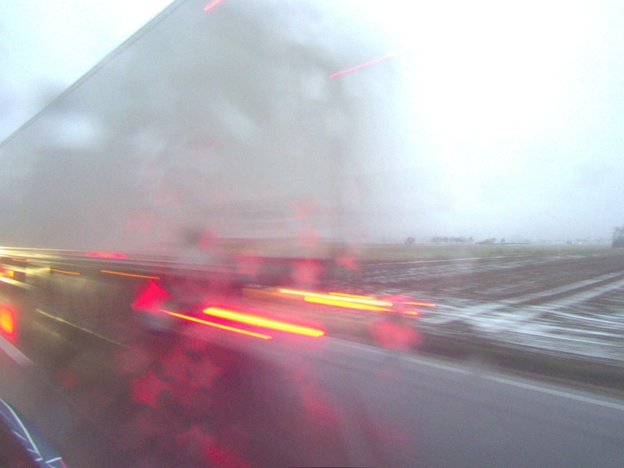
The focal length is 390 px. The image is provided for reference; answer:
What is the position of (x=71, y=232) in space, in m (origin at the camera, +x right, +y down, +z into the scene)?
(-3.66, -0.03, 6.12)

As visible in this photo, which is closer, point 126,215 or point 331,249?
point 331,249

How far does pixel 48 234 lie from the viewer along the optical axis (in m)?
7.00

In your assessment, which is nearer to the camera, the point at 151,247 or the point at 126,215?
the point at 151,247

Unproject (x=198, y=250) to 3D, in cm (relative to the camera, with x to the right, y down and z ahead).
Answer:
(-99, 14, 347)

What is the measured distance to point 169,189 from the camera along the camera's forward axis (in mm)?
4045

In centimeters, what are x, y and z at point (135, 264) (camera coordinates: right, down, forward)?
(-200, 33, 452)

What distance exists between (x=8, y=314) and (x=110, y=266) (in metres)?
5.54

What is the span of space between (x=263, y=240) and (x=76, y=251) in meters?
4.25

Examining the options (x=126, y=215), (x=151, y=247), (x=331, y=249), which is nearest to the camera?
(x=331, y=249)

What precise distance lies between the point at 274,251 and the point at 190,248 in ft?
3.41

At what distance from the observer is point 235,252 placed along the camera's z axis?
10.3ft

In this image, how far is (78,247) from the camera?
18.2ft

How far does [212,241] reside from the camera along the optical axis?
3371 millimetres

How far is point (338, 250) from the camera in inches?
95.6

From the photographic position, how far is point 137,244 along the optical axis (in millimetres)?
4367

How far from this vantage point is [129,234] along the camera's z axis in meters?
4.55

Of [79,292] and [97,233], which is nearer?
[97,233]

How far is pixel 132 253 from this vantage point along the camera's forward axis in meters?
4.53

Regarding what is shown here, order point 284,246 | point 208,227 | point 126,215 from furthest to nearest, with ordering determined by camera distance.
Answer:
point 126,215 → point 208,227 → point 284,246

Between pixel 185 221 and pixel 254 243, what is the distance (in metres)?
1.06

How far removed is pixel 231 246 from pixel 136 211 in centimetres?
197

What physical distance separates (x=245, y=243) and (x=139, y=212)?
80.9 inches
